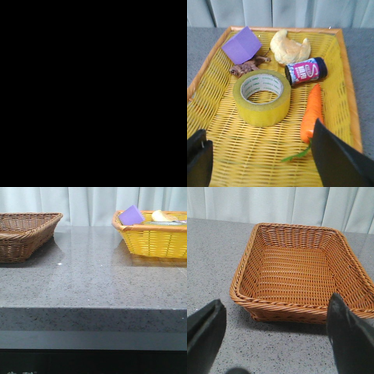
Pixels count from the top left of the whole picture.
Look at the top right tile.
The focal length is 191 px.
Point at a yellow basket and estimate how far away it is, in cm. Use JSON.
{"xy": [192, 87], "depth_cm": 37.9}
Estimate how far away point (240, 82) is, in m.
0.384
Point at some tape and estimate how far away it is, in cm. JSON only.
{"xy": [261, 97], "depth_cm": 41.8}
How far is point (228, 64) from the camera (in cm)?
46.7
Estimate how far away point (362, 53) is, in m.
0.492
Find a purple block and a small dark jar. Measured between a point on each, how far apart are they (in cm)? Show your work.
Purple block: at (242, 44), depth ≈ 43.6 cm
Small dark jar: at (306, 71), depth ≈ 39.7 cm
Gap across the image ≈ 14.9 cm
Depth gap = 43.6 − 39.7 = 3.9 cm
Straight-line distance = √(gap across the image² + depth gap²) = √(14.9² + 3.9²) = 15.4 cm
